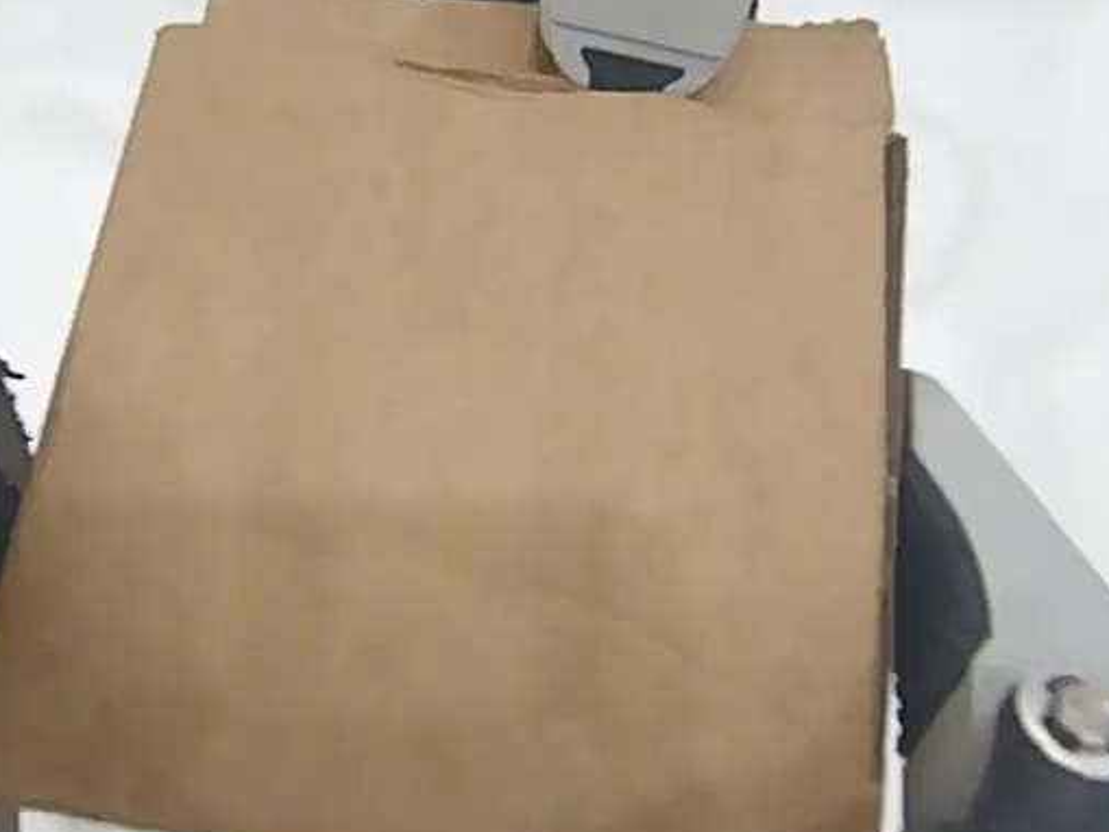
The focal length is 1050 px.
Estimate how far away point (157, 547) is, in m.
0.098
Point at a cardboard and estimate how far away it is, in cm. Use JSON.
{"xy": [465, 495], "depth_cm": 10.1}
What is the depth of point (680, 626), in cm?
9.6
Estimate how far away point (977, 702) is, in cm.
8.3
